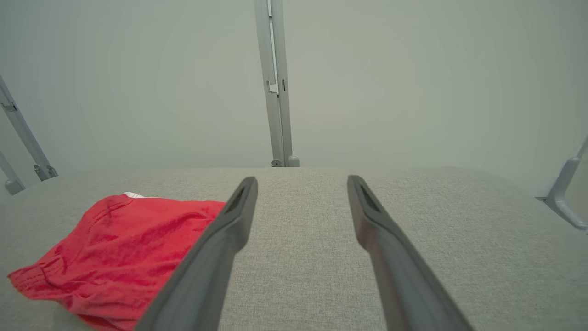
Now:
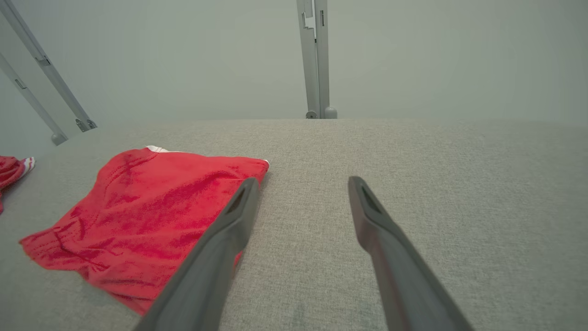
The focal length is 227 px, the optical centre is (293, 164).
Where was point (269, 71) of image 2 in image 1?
[238, 125]
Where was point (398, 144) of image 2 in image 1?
[342, 187]
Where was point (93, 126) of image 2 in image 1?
[53, 172]
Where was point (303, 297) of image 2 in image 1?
[260, 314]
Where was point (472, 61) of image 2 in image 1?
[402, 121]
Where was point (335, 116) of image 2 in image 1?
[298, 164]
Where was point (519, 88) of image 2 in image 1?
[442, 141]
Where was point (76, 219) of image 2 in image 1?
[59, 256]
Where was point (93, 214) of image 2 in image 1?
[75, 252]
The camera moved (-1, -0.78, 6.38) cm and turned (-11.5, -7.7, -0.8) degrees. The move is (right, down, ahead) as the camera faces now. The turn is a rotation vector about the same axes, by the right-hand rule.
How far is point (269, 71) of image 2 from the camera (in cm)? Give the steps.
Match in image 1: (238, 125)
Lens distortion: small
Without the rotation = (238, 125) rotated by (11.5, 7.7, 0.8) degrees = (268, 77)
Disparity in y = 77 − 71 = 6 px, too small to triangulate
Depth by eye ≈ 67.1 cm
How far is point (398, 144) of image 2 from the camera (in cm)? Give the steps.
Match in image 1: (342, 187)
Lens distortion: small
Without the rotation = (342, 187) rotated by (11.5, 7.7, 0.8) degrees = (375, 142)
Disparity in x = 375 − 398 = -23 px
Pixels from centre = 375 − 293 = 82 px
Depth = (focal length × move right − pixels from centre × move ahead) ÷ disparity = (227 × (-1) − 82 × 6.38) ÷ (-23) = (-227 − 523.16) ÷ (-23) = -750.16 ÷ (-23) = 32.6 cm
